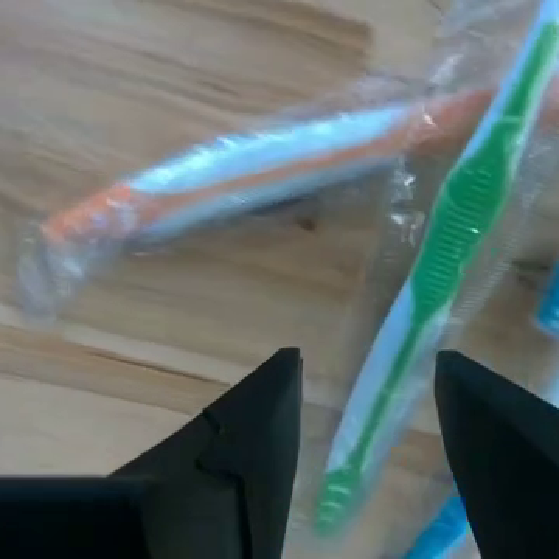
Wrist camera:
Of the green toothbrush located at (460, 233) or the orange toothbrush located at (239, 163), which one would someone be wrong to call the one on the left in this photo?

The green toothbrush.

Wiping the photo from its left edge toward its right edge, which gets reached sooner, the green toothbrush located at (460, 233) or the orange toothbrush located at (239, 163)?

The orange toothbrush.

